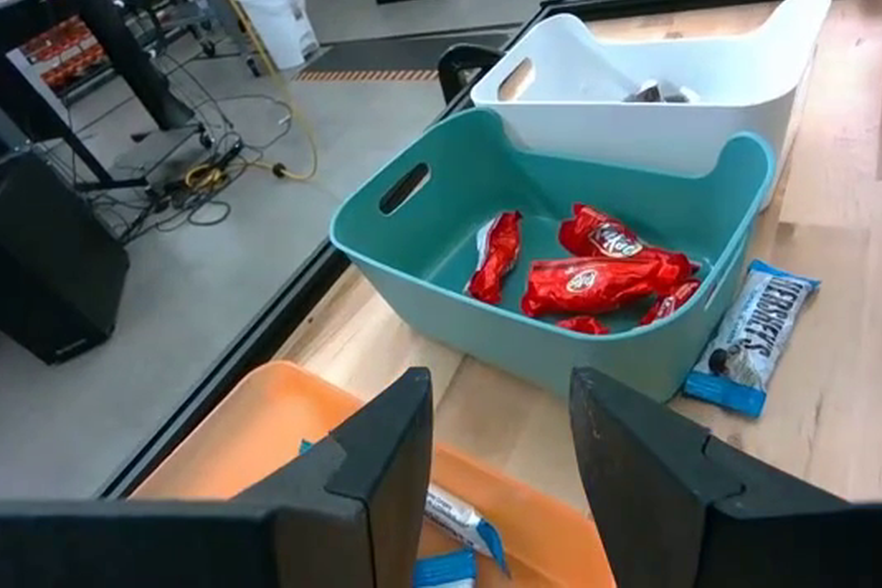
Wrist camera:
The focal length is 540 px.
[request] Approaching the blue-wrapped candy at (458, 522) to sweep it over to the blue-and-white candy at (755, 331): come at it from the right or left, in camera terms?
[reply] Left
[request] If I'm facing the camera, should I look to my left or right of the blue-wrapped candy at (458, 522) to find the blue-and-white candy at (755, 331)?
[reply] Left
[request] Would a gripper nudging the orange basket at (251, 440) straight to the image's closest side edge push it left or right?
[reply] Left
